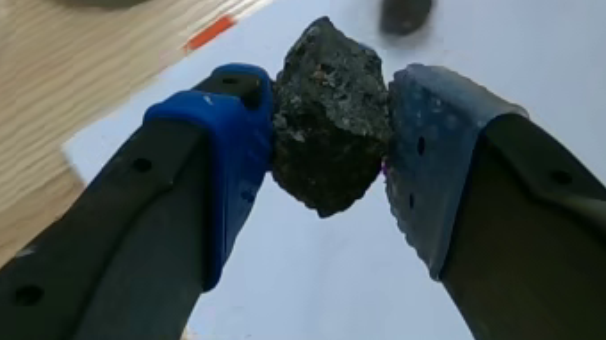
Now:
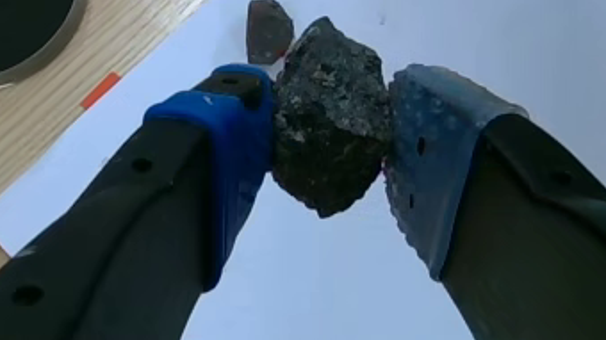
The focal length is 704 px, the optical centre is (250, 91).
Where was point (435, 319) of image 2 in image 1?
out of view
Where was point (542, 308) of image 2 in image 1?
on the gripper
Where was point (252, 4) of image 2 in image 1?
out of view
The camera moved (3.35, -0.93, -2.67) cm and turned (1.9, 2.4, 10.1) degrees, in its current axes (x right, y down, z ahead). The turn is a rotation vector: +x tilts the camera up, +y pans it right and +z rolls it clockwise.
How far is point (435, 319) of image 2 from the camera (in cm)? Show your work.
In image 1: out of view, so can't triangulate
Depth by eye ≈ 24.6 cm
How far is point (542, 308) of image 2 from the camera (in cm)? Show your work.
In image 1: it moves with the camera, so can't triangulate
Depth by eye ≈ 9.5 cm
